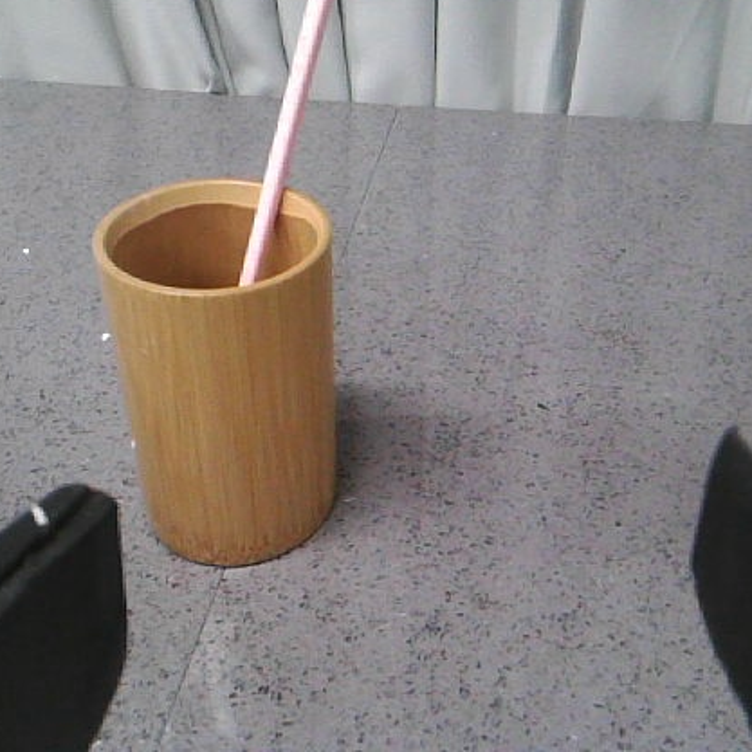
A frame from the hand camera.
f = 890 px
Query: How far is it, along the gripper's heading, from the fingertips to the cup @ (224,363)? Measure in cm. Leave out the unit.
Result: 17.1
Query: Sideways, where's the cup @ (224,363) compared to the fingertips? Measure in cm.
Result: left by 5.8
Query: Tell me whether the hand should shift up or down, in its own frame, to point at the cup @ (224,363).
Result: down
